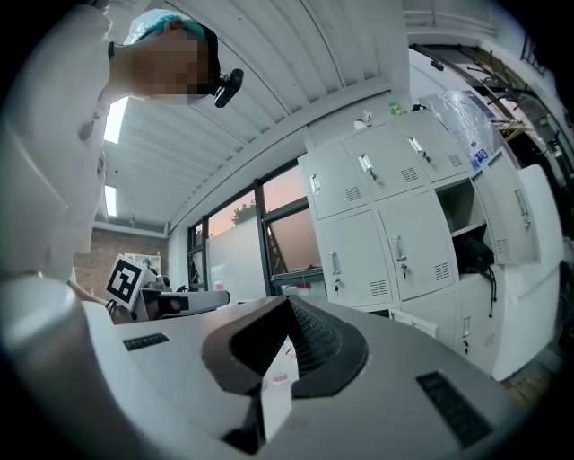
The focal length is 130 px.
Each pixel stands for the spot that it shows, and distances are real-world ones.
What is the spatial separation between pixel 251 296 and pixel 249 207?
134.5cm

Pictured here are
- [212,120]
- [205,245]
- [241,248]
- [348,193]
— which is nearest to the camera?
[348,193]

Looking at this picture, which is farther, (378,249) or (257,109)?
(257,109)

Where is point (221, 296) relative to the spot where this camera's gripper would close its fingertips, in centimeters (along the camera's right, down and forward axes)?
(-9.7, 5.5, 8.2)

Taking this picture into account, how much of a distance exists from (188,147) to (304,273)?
2.256m

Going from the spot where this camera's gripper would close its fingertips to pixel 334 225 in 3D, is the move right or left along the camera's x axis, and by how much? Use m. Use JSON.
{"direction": "right", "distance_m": 0.239}

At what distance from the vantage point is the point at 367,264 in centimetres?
53.5

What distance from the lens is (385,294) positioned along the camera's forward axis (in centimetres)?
47.1

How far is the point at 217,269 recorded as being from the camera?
1.265m

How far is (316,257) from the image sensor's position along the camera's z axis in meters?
1.473

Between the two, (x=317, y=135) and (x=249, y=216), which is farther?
(x=249, y=216)

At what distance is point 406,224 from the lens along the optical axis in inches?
18.44

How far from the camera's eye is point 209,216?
2.756 metres

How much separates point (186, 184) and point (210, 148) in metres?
1.011

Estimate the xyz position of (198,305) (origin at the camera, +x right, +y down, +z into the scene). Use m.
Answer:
(-0.129, 0.112, 0.160)

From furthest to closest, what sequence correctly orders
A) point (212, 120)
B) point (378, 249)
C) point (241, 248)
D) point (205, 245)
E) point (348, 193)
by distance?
point (205, 245) → point (241, 248) → point (212, 120) → point (348, 193) → point (378, 249)

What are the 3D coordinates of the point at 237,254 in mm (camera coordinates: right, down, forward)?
(-793, 413, 2044)

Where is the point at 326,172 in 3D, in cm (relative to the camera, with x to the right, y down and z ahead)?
(21.9, -30.8, 70.4)

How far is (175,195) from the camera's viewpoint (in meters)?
2.306

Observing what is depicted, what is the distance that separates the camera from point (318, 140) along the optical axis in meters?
1.307

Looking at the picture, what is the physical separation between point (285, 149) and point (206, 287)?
279.8 cm

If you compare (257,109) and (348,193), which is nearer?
(348,193)

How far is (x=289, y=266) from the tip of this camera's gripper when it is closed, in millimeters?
1584

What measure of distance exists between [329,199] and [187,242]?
370.2 cm

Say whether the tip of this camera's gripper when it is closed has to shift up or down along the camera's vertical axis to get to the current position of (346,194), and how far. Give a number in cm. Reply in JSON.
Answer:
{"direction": "up", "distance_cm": 22.2}

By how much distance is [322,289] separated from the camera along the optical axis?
1.441 m

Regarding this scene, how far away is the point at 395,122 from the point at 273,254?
1711mm
